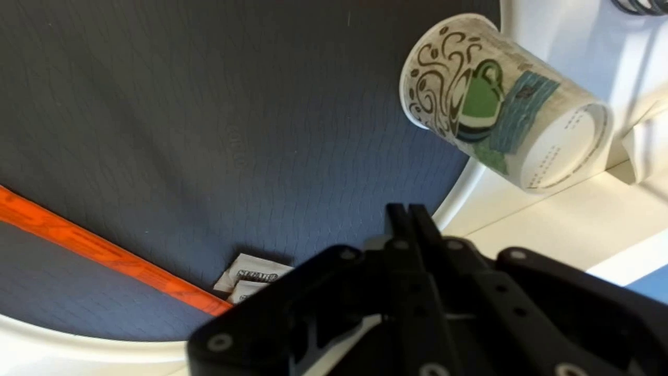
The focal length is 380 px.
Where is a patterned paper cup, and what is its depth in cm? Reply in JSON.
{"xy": [483, 93], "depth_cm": 22.2}
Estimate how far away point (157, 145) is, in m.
0.243
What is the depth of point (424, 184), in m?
0.351
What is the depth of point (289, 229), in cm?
32.4
